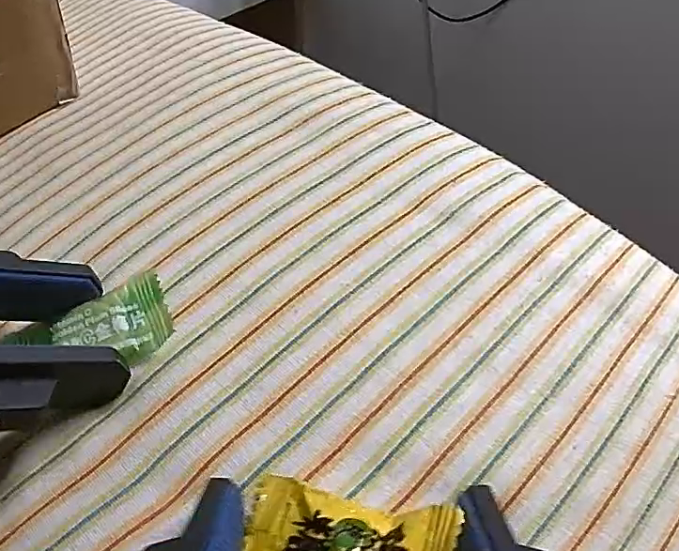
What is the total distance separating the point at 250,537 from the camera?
0.362 ft

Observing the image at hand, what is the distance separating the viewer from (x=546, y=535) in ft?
0.376

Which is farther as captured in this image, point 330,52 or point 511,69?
point 330,52

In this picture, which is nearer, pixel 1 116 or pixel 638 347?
pixel 638 347

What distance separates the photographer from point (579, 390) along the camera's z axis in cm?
13.9

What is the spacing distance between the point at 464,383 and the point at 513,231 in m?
0.058

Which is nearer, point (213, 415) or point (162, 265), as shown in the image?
point (213, 415)

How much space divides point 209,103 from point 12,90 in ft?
0.279

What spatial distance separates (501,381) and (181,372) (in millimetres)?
81

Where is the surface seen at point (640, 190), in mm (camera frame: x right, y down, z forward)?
(285, -89, 496)

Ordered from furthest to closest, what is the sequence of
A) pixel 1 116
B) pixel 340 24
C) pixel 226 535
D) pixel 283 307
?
pixel 340 24, pixel 1 116, pixel 283 307, pixel 226 535

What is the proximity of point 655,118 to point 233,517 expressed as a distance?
0.494 metres

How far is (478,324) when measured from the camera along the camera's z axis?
15.2 centimetres

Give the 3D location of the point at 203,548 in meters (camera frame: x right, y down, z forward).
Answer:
(-0.023, 0.045, 0.088)

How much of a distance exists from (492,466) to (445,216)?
8.1 cm

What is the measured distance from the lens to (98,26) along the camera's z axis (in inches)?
10.90

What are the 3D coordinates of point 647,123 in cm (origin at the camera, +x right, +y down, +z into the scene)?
(27.3, -14.4, 45.6)

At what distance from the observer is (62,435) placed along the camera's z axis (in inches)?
5.08

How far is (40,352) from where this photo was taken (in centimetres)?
11.9

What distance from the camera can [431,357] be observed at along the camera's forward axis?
14.5cm

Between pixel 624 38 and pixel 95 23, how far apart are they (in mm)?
408

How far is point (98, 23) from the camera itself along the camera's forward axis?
0.280m

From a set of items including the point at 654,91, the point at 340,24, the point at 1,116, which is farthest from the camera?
the point at 340,24
